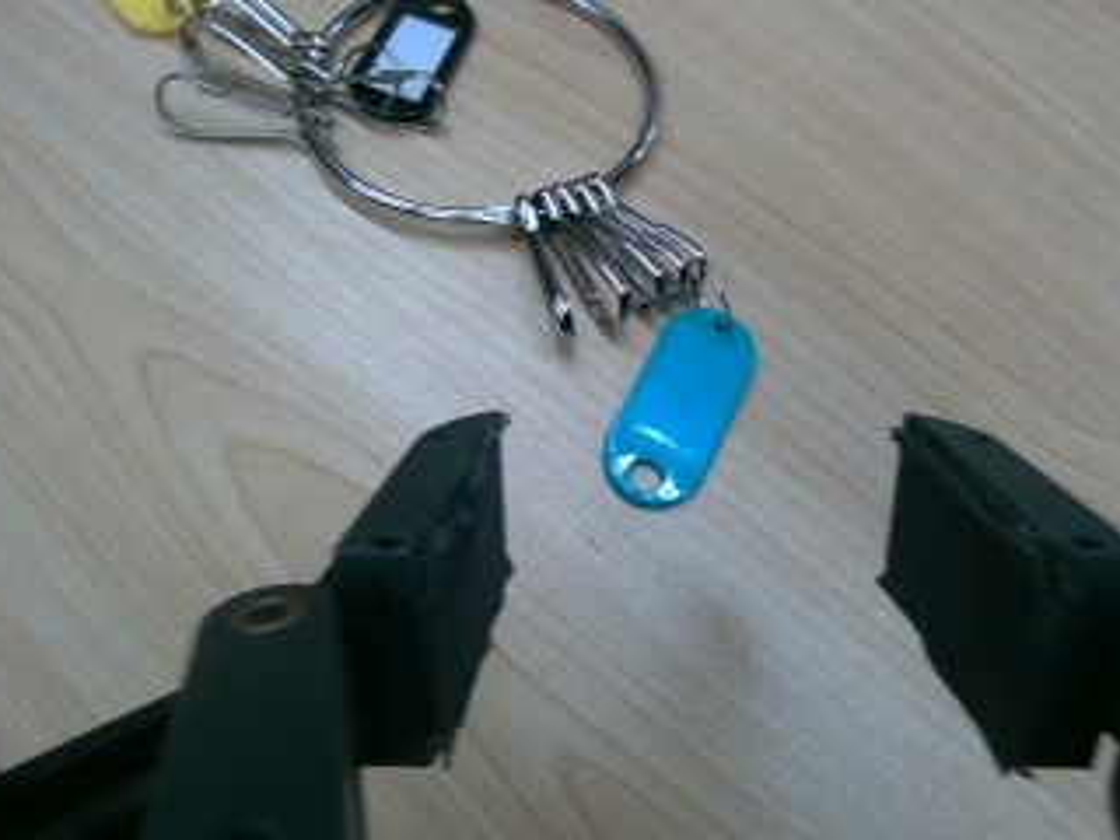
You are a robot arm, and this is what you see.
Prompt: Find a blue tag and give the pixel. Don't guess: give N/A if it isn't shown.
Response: column 680, row 411

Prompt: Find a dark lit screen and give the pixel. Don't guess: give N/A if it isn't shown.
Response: N/A

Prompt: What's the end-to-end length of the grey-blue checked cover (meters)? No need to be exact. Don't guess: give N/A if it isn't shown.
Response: N/A

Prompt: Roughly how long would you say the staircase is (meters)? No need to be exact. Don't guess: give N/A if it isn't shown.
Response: N/A

